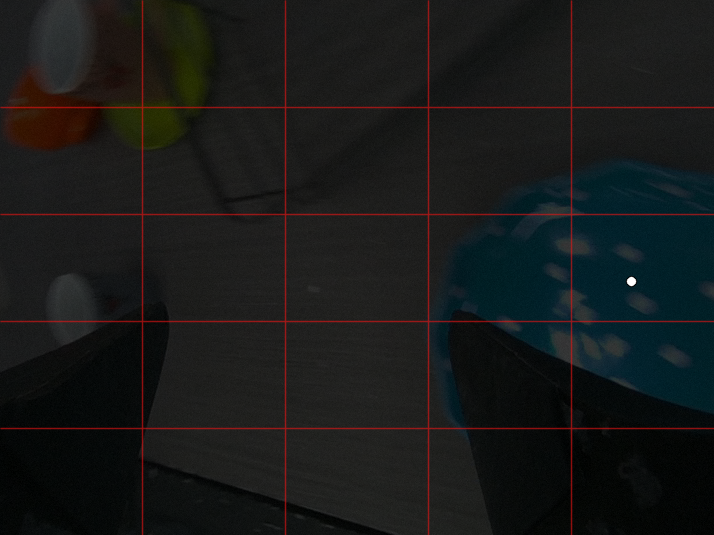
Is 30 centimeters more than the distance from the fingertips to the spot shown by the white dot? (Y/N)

Y

